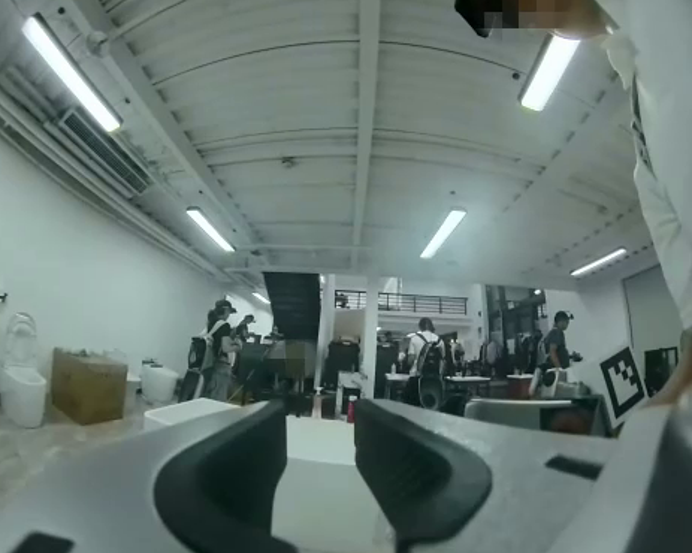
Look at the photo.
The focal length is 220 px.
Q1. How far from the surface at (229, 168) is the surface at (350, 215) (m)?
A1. Roughly 1.627 m in a straight line.

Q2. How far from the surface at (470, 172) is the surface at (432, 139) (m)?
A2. Roughly 0.605 m in a straight line.

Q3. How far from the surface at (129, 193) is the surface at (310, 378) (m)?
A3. Roughly 4.085 m in a straight line.

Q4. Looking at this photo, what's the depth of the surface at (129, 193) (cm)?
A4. 197.1 cm or so.

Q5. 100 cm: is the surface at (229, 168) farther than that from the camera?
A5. Yes

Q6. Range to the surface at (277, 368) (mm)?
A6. Estimated at 3675 mm.

